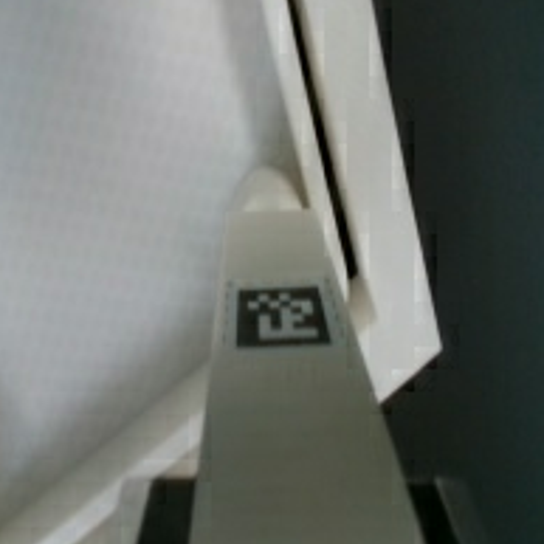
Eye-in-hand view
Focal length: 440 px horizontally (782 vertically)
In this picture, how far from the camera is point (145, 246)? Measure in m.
The camera is 0.189m from point (145, 246).
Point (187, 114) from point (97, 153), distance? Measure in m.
I get 0.038m.
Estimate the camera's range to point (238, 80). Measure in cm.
Depth: 18.0cm.
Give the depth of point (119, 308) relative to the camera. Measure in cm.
Roughly 19.3cm.
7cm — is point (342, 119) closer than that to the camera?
no
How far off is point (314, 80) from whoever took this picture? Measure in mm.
Looks like 164mm.
